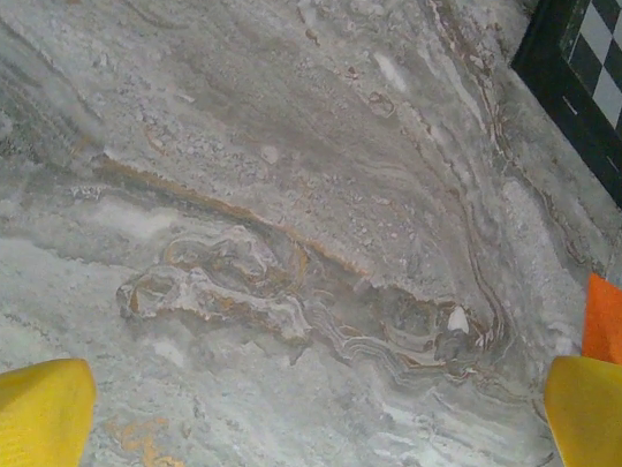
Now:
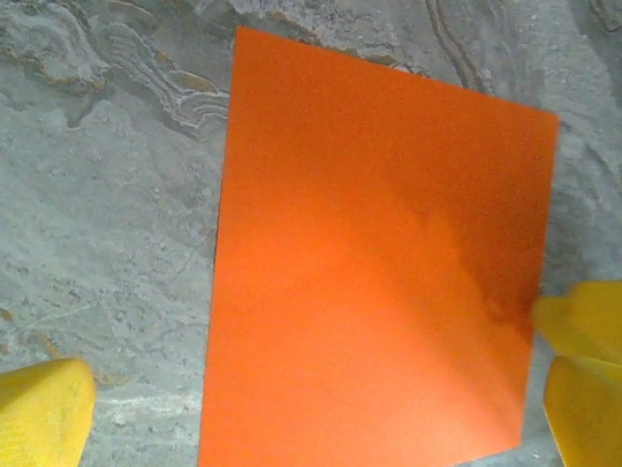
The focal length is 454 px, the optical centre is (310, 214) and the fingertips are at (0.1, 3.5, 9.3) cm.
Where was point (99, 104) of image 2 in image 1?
[305, 350]
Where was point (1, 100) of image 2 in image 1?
[261, 354]
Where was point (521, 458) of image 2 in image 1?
out of view
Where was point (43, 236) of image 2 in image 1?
[272, 434]
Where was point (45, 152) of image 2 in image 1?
[278, 381]
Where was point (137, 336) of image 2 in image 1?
out of view
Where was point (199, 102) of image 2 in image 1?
[353, 343]
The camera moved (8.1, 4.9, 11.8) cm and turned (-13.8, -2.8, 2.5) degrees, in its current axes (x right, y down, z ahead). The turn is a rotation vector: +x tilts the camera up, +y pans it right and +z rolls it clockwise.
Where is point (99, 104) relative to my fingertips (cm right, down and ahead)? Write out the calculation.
In image 1: (305, 350)
Lens distortion: small
Corrected for the turn = (305, 350) rotated by (13.8, 2.8, -2.5) degrees = (330, 236)
Shift in x = 330 - 99 = 231 px
Pixels from centre = 330 - 310 = 20 px
Depth = (focal length * move right - pixels from centre * move ahead) / shift = (454 * 8.1 - 20 * 11.8) / 231 = (3677.4 - 236) / 231 = 3441.4 / 231 = 14.9 cm
Right of the camera = (x - centre x) * depth / focal length = (99 - 310) * 14.9 / 454 = -6.9 cm
Down from the camera = (y - centre y) * depth / focal length = (104 - 214) * 14.9 / 454 = -3.6 cm
From the fingertips = (right, down, depth) - fingertips = (-6.9, -3.6, 14.9) - (0.1, 3.5, 9.3) = (-7.0, -7.1, 5.6) cm
Would the fingertips close on that exact spot? no
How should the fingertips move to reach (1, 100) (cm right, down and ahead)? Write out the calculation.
In image 1: (261, 354)
Lens distortion: small
Corrected for the turn = (261, 354) rotated by (13.8, 2.8, -2.5) degrees = (289, 242)
Shift in x = 289 - 1 = 288 px
Pixels from centre = 289 - 310 = -21 px
Depth = (focal length * move right - pixels from centre * move ahead) / shift = (454 * 8.1 - (-21) * 11.8) / 288 = (3677.4 - (-247.8)) / 288 = 3925.2 / 288 = 13.6 cm
Right of the camera = (x - centre x) * depth / focal length = (1 - 310) * 13.6 / 454 = -9.3 cm
Down from the camera = (y - centre y) * depth / focal length = (100 - 214) * 13.6 / 454 = -3.4 cm
From the fingertips = (right, down, depth) - fingertips = (-9.3, -3.4, 13.6) - (0.1, 3.5, 9.3) = (-9.4, -6.9, 4.3) cm
Would the fingertips close on that exact spot? no
